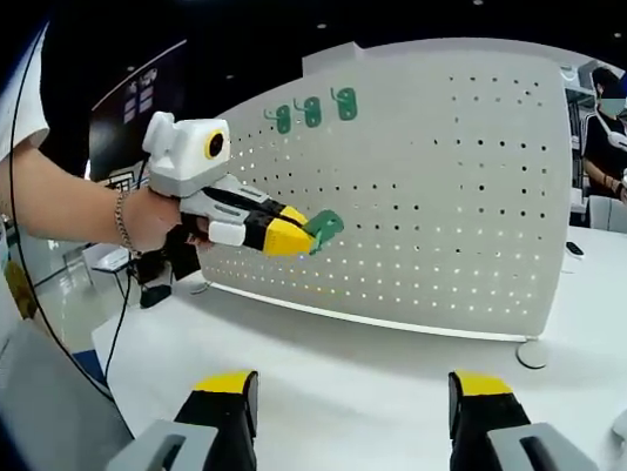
1. Which is closest to the camera between the spot at pixel column 383, row 418 and the spot at pixel column 208, row 267?
1) the spot at pixel column 208, row 267 2) the spot at pixel column 383, row 418
2
2. delta depth the spot at pixel column 324, row 66 vs the spot at pixel column 346, row 424?
1) 1290 millimetres 2) 2337 millimetres
2
3. Depth estimate for the spot at pixel column 334, row 181, please.
1) 463 millimetres 2) 327 millimetres
2
4. Is the camera closer to the spot at pixel column 292, row 351 than to the spot at pixel column 242, row 268?
1) Yes 2) No
1
